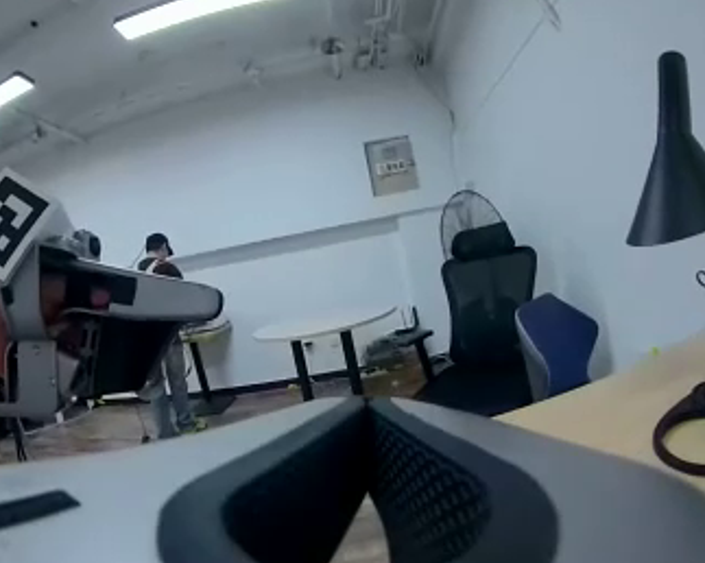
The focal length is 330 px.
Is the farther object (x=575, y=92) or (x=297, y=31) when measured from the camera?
(x=297, y=31)

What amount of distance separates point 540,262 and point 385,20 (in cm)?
230.5

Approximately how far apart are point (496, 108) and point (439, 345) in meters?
2.12

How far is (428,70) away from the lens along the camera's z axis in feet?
9.41

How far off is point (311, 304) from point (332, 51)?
2.24m

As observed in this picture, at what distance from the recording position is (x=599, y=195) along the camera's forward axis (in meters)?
1.27

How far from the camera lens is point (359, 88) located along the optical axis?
9.601 ft

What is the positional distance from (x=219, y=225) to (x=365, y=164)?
1.53 metres

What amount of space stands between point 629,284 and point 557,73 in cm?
109.9

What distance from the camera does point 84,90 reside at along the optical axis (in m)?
2.43

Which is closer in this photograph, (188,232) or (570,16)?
(570,16)

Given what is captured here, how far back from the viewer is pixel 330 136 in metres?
2.97

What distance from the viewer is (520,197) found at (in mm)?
2038

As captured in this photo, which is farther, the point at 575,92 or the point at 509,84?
the point at 509,84

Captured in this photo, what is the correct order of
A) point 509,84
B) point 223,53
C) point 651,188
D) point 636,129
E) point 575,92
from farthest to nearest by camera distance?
point 223,53 → point 509,84 → point 575,92 → point 636,129 → point 651,188

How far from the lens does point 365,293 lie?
3.11 m

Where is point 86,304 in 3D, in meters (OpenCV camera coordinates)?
(-0.182, 0.020, 0.196)

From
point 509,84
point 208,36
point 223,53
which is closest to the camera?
point 509,84

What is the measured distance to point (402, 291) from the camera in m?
3.09

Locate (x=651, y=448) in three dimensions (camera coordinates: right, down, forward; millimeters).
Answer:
(373, 227, 310)

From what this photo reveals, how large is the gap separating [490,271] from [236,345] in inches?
99.80

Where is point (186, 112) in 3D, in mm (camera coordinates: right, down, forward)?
(-1762, -1716, 2992)

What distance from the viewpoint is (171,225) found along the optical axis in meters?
3.09
